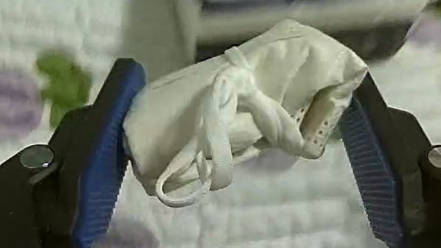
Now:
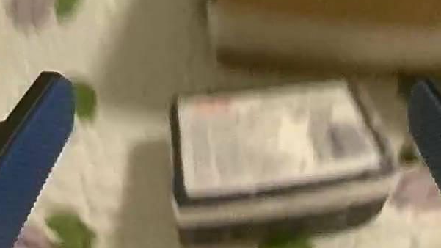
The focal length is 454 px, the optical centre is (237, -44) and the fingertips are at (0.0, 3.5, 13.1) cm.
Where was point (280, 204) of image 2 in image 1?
[310, 12]
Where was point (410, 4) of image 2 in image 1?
out of view
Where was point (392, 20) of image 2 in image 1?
out of view
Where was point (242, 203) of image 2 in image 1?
[269, 9]
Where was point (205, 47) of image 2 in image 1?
out of view
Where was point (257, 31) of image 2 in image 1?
out of view
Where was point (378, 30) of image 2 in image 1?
out of view
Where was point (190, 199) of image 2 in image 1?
[212, 4]
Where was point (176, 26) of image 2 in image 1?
out of view
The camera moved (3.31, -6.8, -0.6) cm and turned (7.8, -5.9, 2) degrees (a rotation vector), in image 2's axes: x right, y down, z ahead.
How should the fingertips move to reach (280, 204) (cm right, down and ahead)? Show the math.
Match in image 1: (310, 12)
Lens distortion: too large to triangulate
Depth ≈ 18.6 cm
Right of the camera ≈ 2.0 cm
Down from the camera ≈ 11.4 cm
From the fingertips = (right, down, depth) − fingertips = (2.0, 11.4, 18.6) − (0.0, 3.5, 13.1) = (2.0, 7.9, 5.5) cm
Would closing now pinch that exact spot? no
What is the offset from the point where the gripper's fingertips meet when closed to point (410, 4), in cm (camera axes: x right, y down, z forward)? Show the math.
Match in image 1: out of view, so can't triangulate
Depth ≈ 24.3 cm
Right of the camera ≈ 9.8 cm
Down from the camera ≈ 2.7 cm
From the fingertips = (right, down, depth) − fingertips = (9.8, 2.7, 24.3) − (0.0, 3.5, 13.1) = (9.8, -0.8, 11.2) cm
Would closing now pinch that exact spot? no
